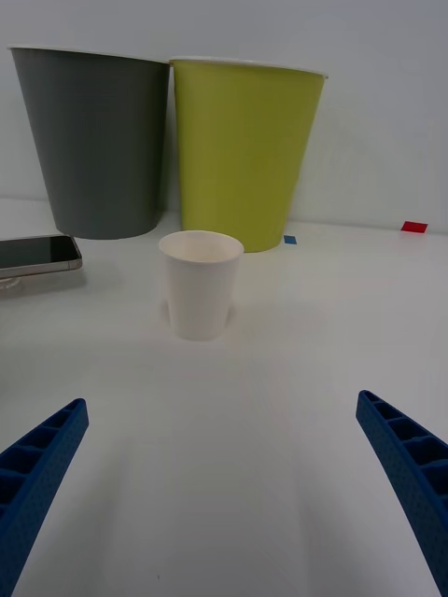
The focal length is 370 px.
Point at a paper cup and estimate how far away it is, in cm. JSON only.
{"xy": [199, 283], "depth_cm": 29.1}
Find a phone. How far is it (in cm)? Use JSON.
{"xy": [37, 254], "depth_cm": 37.7}
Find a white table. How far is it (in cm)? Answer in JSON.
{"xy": [280, 420], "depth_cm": 25.8}
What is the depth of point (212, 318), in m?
0.320
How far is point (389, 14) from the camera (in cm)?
50.5
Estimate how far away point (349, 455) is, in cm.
23.7
